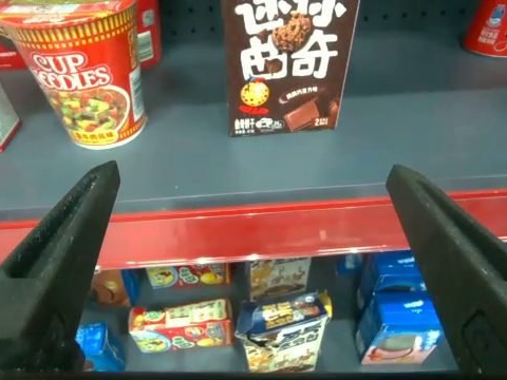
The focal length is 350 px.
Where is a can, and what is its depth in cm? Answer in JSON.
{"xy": [74, 37], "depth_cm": 21.8}
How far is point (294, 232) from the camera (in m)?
0.243
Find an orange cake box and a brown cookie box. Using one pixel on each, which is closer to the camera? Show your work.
Orange cake box: pixel (194, 325), depth ≈ 51.0 cm
Brown cookie box: pixel (287, 37), depth ≈ 23.7 cm
Depths: 23.7 < 51.0
Closer: brown cookie box
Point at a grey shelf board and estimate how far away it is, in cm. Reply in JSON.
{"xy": [452, 112], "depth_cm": 31.2}
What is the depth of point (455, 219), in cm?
9.7
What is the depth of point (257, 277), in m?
0.534
